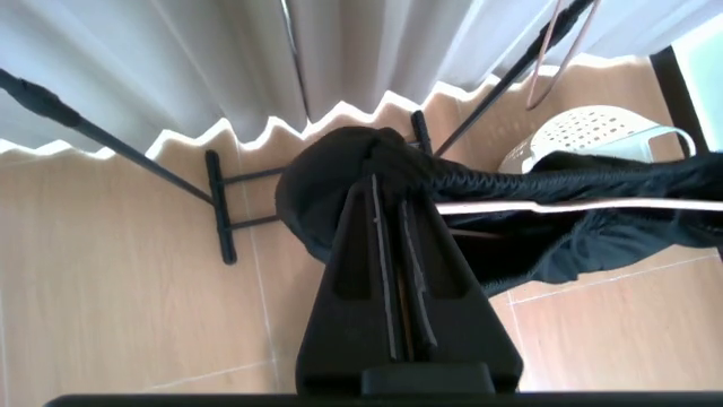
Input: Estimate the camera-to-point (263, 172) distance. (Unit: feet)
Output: 4.1
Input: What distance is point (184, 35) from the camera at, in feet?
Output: 2.4
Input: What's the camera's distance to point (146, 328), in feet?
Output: 4.0
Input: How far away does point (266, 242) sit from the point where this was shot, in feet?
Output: 4.2
